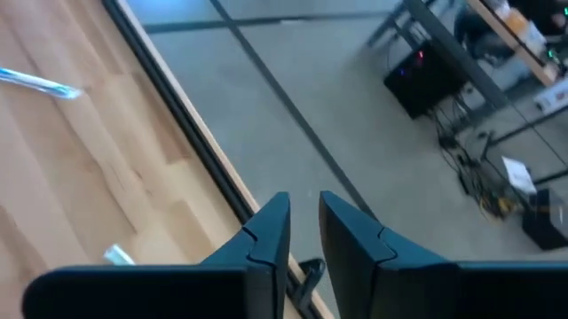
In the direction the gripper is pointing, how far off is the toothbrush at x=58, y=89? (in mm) 309 mm
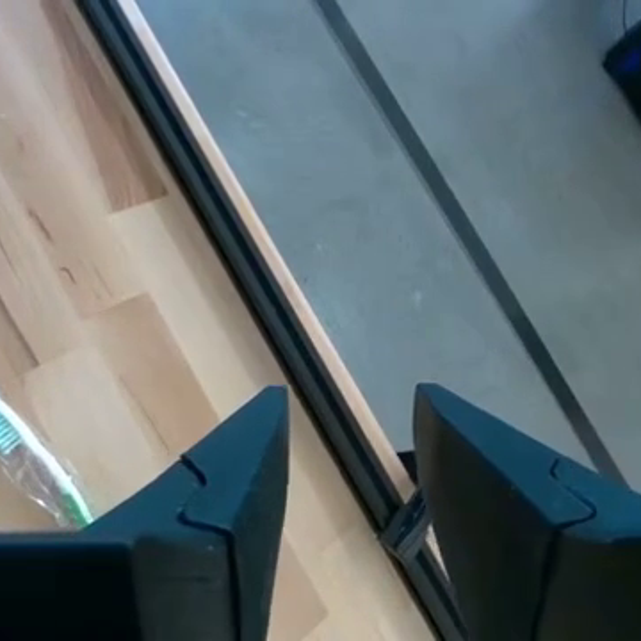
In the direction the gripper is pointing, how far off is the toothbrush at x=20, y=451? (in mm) 160 mm
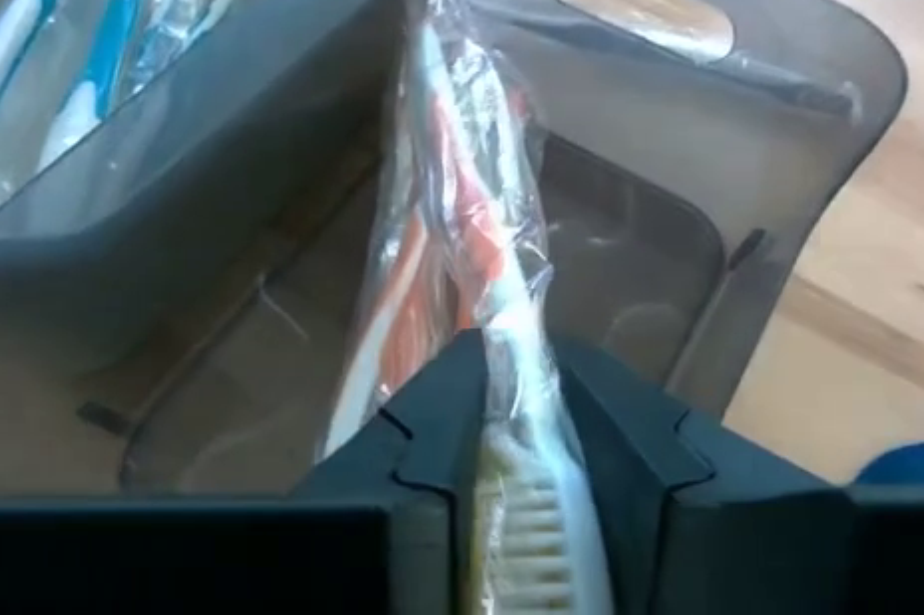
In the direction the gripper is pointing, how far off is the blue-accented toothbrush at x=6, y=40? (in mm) 87 mm
